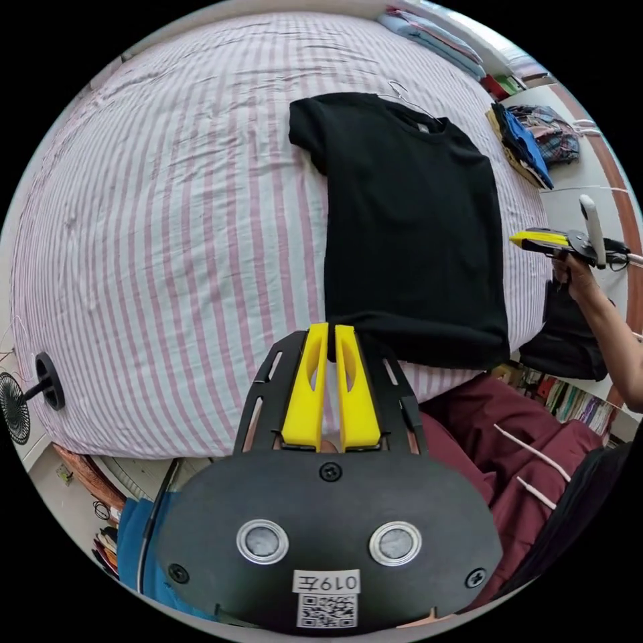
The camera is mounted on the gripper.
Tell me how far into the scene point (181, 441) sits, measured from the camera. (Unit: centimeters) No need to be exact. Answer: 28 centimeters.
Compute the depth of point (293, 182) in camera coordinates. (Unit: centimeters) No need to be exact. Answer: 25 centimeters.
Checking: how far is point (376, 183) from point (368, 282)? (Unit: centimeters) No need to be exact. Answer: 18 centimeters.
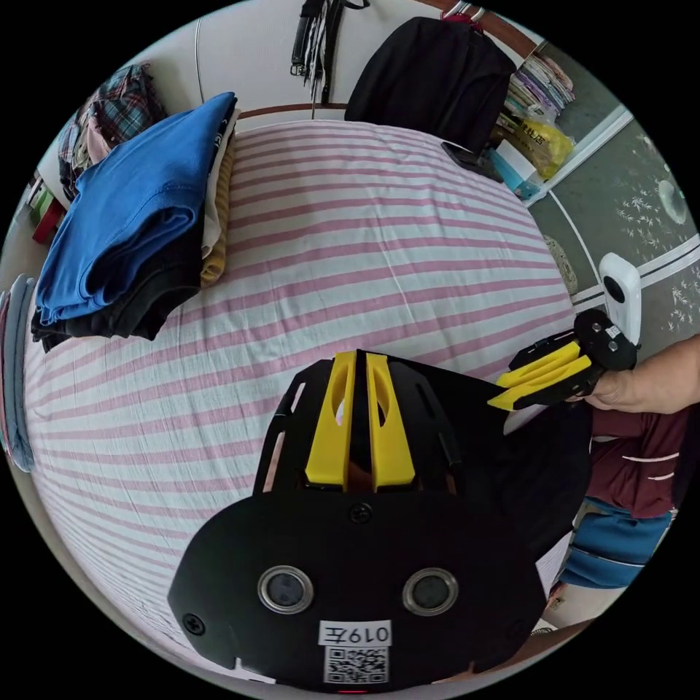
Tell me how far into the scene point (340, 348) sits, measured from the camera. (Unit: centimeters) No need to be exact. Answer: 23 centimeters.
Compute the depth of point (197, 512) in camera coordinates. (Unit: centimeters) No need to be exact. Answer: 17 centimeters.
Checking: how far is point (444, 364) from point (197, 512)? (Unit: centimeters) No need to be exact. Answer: 38 centimeters.
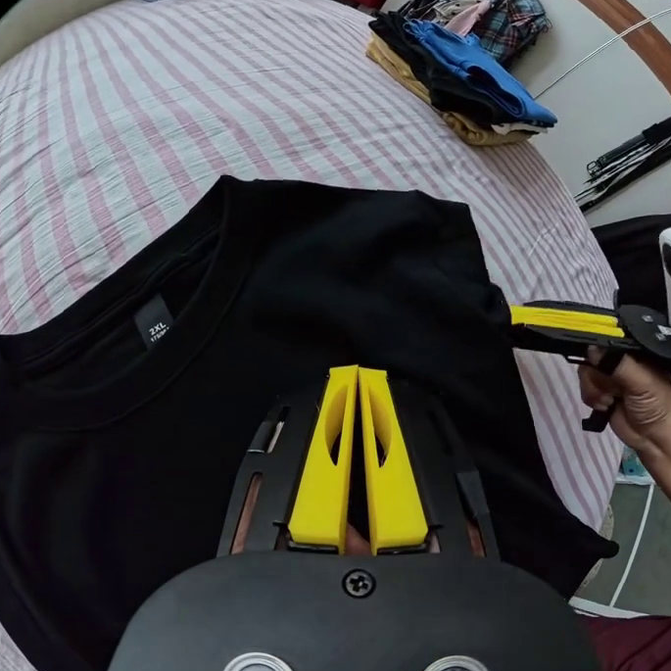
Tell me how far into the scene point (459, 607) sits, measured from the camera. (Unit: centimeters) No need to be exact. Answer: 3 centimeters.
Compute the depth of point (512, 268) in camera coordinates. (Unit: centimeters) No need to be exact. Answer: 34 centimeters.
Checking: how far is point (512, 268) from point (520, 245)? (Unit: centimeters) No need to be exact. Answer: 7 centimeters.
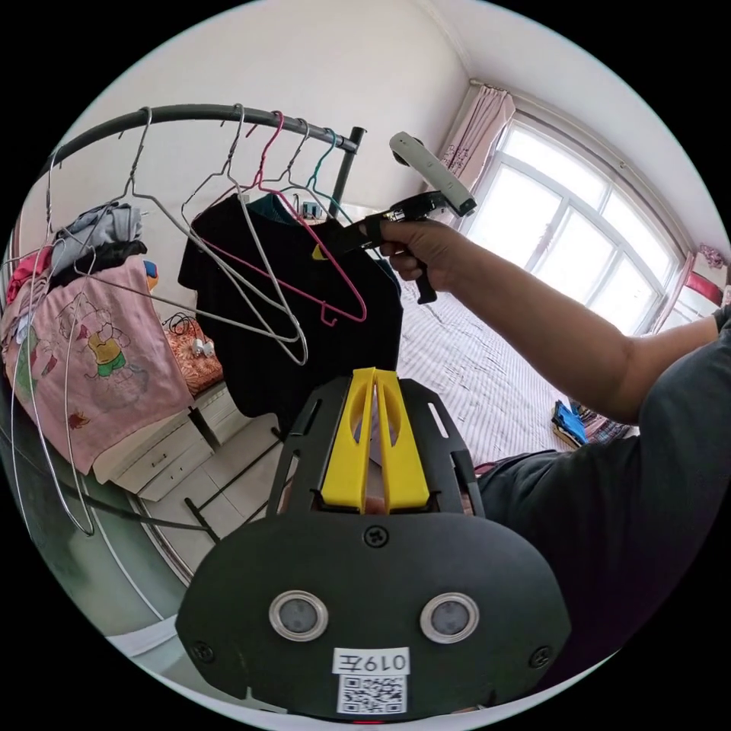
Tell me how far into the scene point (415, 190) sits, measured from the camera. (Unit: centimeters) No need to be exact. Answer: 198 centimeters.
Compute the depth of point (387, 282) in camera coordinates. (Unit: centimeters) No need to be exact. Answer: 34 centimeters.
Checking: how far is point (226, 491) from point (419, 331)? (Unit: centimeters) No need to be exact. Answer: 175 centimeters.
